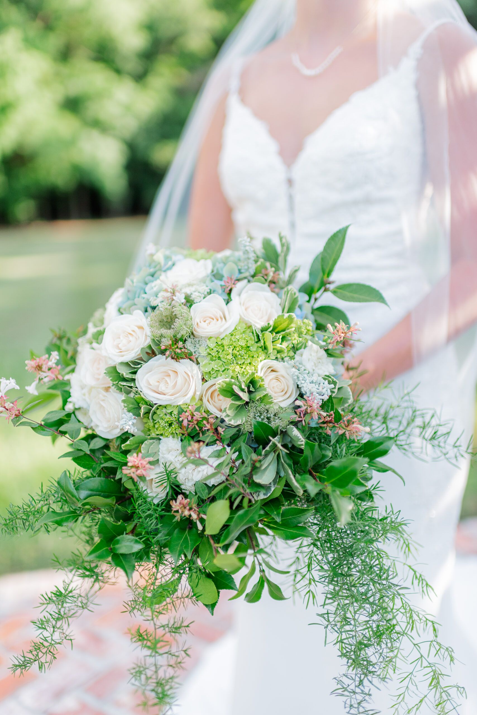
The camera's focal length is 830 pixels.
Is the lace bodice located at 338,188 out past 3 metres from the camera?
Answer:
No.
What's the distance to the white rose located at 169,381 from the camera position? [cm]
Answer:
86.8 centimetres.
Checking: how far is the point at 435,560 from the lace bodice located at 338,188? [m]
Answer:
0.543 metres.
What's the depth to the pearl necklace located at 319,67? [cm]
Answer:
123.7 centimetres.
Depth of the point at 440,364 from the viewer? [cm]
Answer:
118.0 centimetres.
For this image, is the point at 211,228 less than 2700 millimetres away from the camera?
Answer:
Yes.
